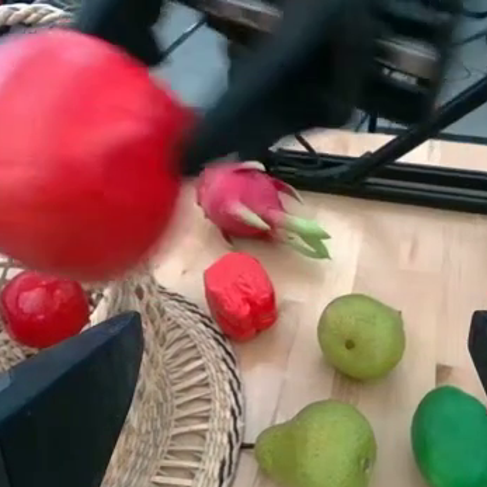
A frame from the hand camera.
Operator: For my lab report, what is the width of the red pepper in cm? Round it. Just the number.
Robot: 7
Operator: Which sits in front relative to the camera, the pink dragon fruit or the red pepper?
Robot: red pepper
